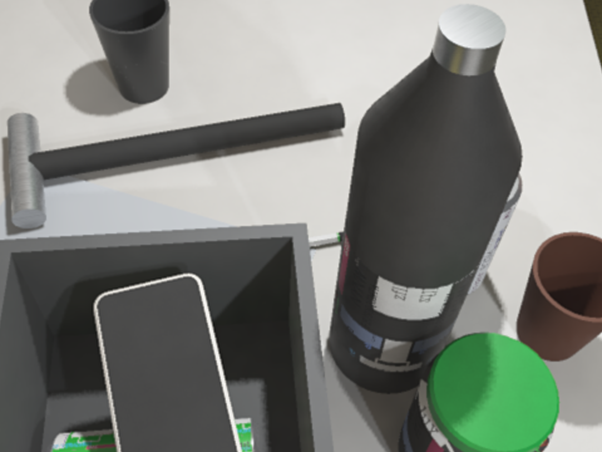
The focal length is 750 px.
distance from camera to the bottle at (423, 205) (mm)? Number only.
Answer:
369
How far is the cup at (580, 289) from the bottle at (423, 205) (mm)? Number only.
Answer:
267
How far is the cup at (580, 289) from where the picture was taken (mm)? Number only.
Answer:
577
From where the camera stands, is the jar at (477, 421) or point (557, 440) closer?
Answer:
jar at (477, 421)
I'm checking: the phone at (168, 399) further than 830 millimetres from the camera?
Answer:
no
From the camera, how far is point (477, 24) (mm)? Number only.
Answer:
330
